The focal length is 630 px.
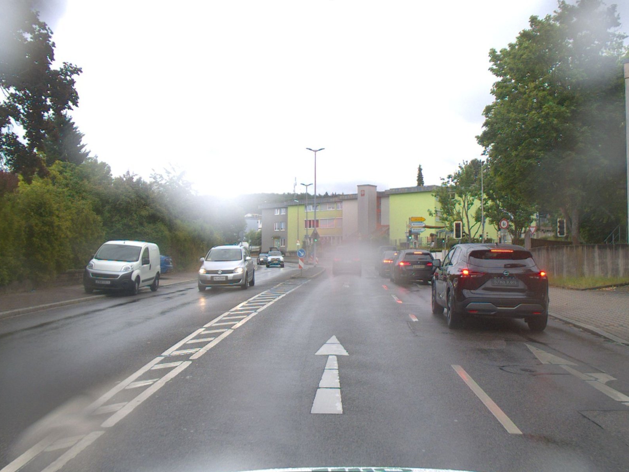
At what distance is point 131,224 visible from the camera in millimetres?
34080

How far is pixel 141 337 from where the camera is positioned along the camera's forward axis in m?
10.5

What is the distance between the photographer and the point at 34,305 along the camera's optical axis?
16406mm

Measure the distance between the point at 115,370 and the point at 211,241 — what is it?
42147mm

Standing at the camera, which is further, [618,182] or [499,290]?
[618,182]

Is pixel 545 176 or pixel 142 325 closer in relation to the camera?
pixel 142 325

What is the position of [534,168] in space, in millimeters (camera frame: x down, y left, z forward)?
(-3449, -11731, 33586)

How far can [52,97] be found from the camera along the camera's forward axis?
18.5m

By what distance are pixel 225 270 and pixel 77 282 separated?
601cm

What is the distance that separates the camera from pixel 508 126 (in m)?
31.3

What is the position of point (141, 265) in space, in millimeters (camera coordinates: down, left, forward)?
(961, 5851, 21587)

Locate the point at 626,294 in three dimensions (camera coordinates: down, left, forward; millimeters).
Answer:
(1614, -8947, 18042)

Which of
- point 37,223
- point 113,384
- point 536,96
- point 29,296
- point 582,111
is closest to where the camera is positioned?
point 113,384

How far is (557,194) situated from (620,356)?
2514cm

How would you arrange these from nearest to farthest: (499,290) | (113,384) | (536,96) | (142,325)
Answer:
(113,384), (499,290), (142,325), (536,96)

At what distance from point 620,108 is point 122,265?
27.9 metres

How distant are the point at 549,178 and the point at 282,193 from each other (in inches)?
515

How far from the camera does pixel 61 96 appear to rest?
18627 millimetres

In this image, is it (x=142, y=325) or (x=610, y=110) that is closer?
(x=142, y=325)

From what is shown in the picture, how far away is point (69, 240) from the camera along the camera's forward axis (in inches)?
925

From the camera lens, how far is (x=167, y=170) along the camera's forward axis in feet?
244

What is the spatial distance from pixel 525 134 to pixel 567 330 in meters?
22.2

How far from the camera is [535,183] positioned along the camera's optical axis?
103ft
